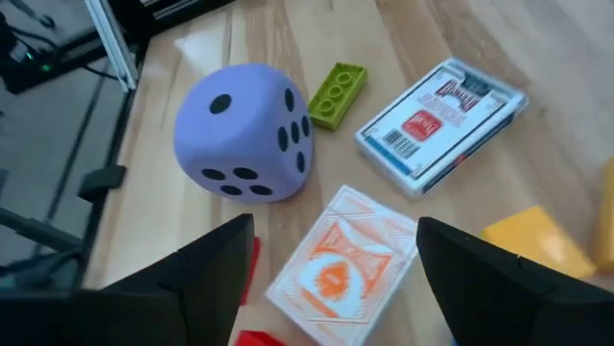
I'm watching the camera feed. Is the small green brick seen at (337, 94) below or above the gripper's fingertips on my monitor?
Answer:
Above
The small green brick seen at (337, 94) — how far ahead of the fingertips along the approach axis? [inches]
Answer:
7.4 inches
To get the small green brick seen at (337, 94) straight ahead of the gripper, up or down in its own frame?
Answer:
Up
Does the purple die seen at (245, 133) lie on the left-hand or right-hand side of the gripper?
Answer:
Left
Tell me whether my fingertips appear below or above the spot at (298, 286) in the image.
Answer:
Above
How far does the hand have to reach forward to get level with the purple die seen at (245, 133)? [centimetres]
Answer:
9.4 centimetres
